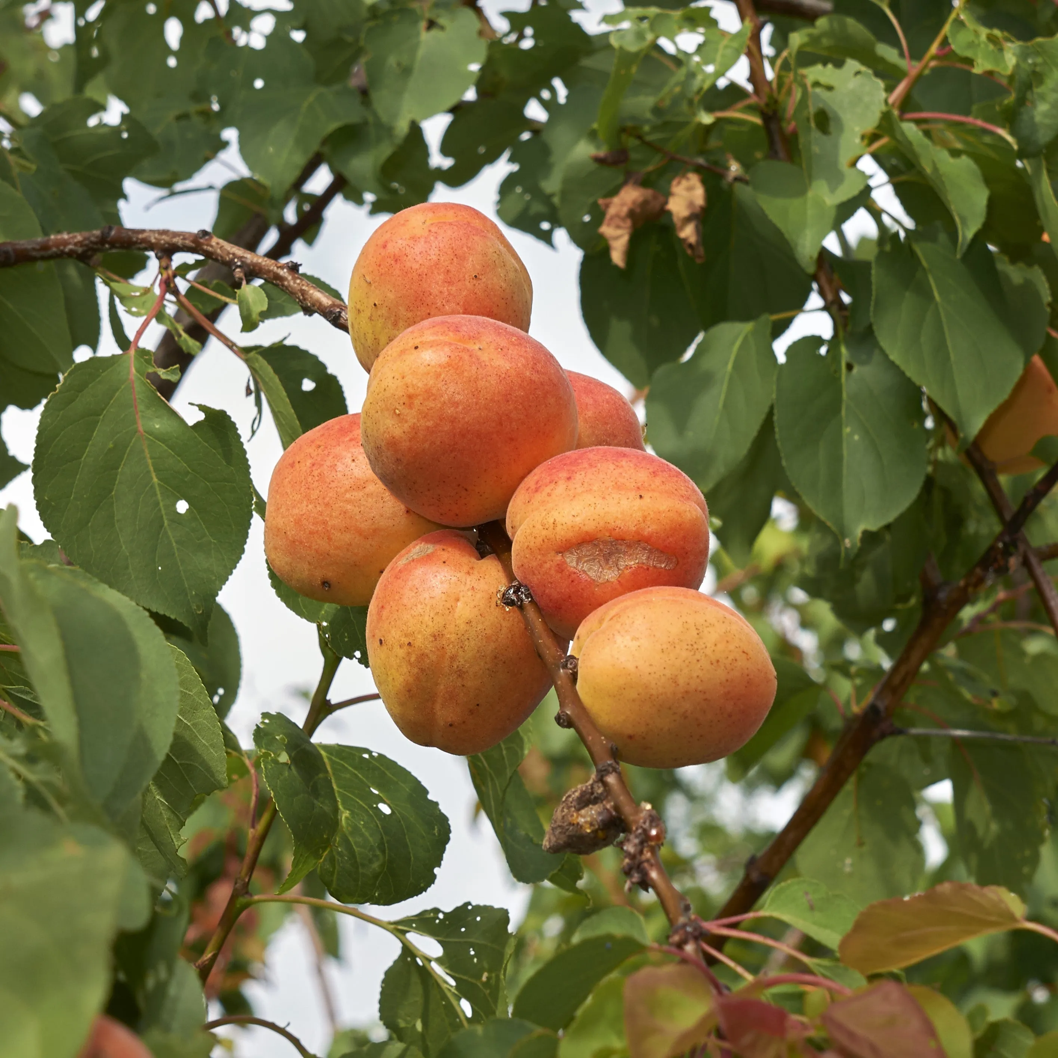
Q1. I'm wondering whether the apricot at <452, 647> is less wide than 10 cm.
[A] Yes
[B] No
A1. [A] Yes

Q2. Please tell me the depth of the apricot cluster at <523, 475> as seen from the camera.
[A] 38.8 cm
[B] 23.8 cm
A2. [A] 38.8 cm

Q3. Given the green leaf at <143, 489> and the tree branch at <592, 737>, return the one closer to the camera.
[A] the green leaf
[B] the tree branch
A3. [B] the tree branch

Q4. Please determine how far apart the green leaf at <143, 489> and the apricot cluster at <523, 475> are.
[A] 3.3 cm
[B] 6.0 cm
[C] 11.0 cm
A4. [C] 11.0 cm

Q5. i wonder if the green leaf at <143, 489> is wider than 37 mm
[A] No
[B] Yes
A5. [B] Yes

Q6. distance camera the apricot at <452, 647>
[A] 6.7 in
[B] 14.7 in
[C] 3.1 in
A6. [B] 14.7 in

